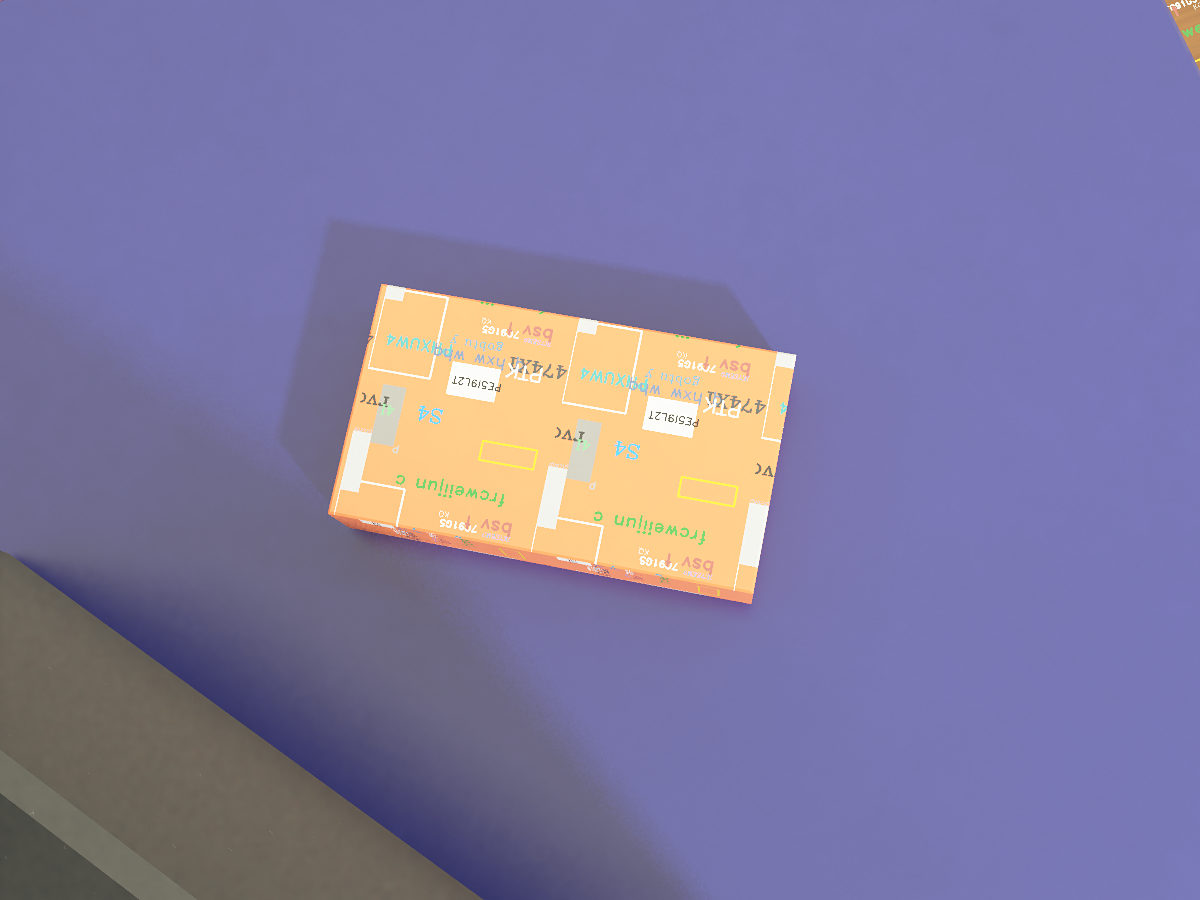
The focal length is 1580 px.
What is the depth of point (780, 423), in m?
0.510
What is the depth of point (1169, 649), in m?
0.517
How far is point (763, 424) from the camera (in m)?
0.511
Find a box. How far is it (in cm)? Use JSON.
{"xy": [564, 442], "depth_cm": 51.5}
